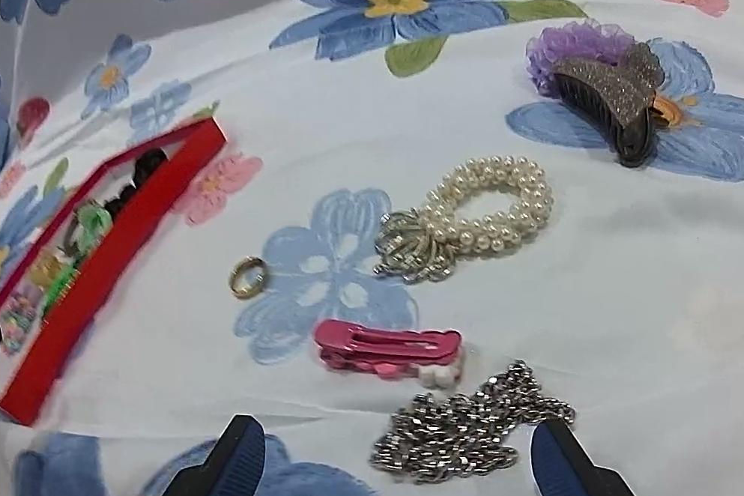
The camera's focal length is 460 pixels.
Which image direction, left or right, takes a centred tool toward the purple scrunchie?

right

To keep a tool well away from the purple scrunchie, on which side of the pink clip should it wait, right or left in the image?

left

